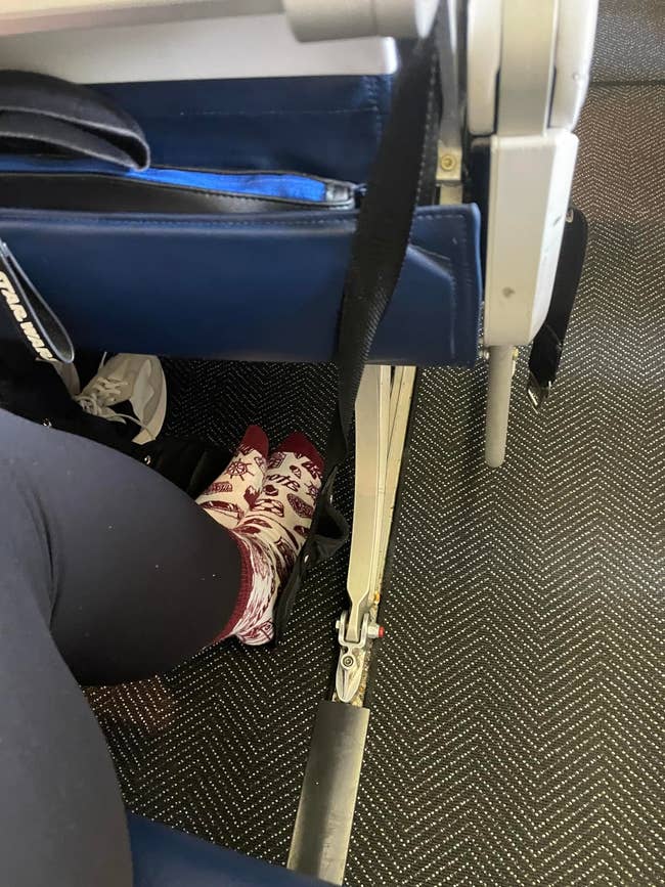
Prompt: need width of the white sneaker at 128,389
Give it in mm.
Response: roughly 88 millimetres

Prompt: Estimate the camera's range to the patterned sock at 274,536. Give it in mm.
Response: Close to 1246 millimetres.

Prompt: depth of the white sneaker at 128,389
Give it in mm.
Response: 1326 millimetres.

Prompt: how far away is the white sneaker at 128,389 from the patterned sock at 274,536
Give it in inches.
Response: The distance is about 9.5 inches.

